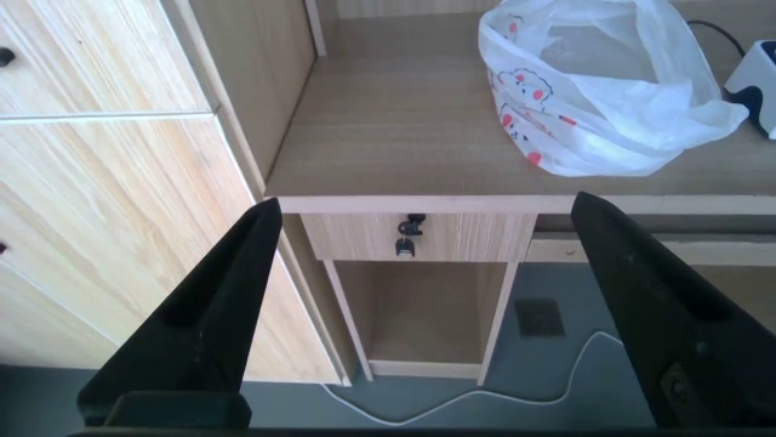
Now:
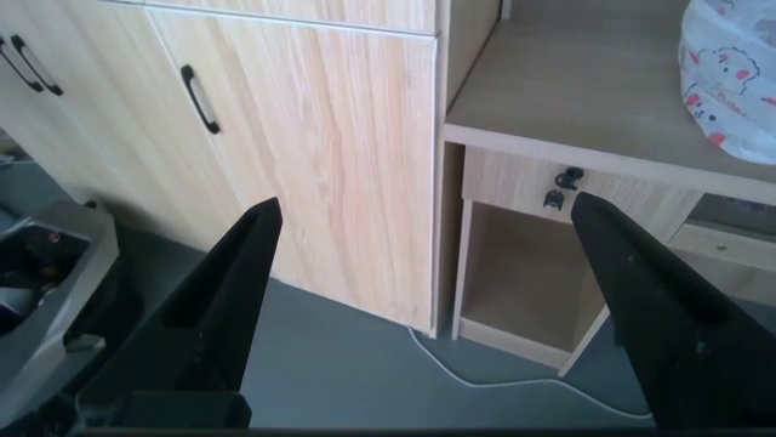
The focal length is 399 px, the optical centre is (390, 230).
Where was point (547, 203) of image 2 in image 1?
[399, 251]
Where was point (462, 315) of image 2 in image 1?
[369, 357]
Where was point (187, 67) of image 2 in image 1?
out of view
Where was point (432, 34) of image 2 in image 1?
[208, 111]
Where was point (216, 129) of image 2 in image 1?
[2, 247]
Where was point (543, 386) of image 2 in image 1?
[466, 401]
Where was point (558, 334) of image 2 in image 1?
[466, 350]
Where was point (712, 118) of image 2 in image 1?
[525, 138]
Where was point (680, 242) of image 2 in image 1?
[535, 255]
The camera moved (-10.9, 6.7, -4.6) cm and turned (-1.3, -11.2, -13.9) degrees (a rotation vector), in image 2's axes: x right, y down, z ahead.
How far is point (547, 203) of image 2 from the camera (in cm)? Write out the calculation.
In image 1: (399, 251)
Lens distortion: small
Without the rotation = (399, 251) rotated by (1.3, 11.2, 13.9) degrees = (473, 254)
Shift in x = 473 - 547 = -74 px
Pixels from centre = 473 - 390 = 83 px
Depth = (focal length · move right - pixels from centre · move ahead) / shift = (399 · (-10.9) - 83 · (-4.6)) / (-74) = (-4349.1 - (-381.8)) / (-74) = -3967.3 / (-74) = 53.6 cm
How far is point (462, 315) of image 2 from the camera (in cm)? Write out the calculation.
In image 1: (369, 357)
Lens distortion: small
Without the rotation = (369, 357) rotated by (1.3, 11.2, 13.9) degrees = (418, 348)
Shift in x = 418 - 462 = -44 px
Pixels from centre = 418 - 390 = 28 px
Depth = (focal length · move right - pixels from centre · move ahead) / shift = (399 · (-10.9) - 28 · (-4.6)) / (-44) = (-4349.1 - (-128.8)) / (-44) = -4220.3 / (-44) = 95.9 cm
